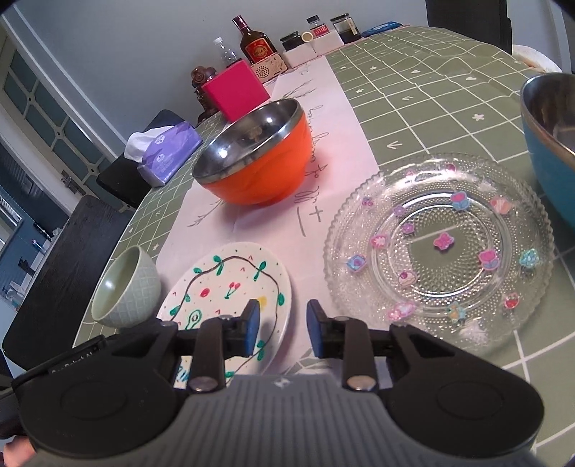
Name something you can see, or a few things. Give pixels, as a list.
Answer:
- glass plate (438, 244)
- blue bowl (550, 144)

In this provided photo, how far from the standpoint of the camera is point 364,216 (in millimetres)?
197

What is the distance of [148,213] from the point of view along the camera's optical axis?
1.623 ft

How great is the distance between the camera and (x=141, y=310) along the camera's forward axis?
9.37 inches

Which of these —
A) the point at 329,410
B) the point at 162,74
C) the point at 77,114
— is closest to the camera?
the point at 329,410

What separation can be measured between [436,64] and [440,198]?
30.7 centimetres

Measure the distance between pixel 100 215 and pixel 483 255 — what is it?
26.68 inches

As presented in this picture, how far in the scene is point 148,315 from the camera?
252 millimetres

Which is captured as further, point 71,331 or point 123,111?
point 123,111

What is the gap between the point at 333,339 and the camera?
0.302 feet

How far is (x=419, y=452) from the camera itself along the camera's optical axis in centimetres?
3.2

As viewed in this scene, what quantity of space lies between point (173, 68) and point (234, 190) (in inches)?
36.27

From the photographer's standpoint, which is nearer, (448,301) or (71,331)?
(448,301)

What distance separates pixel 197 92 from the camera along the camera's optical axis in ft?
2.565

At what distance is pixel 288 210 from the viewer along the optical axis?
25.3 cm

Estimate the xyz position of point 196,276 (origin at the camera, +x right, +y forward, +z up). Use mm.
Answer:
(-77, 230, -30)

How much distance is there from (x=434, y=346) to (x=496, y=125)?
23.4 centimetres

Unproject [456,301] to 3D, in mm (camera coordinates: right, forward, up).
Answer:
(95, 123, -33)
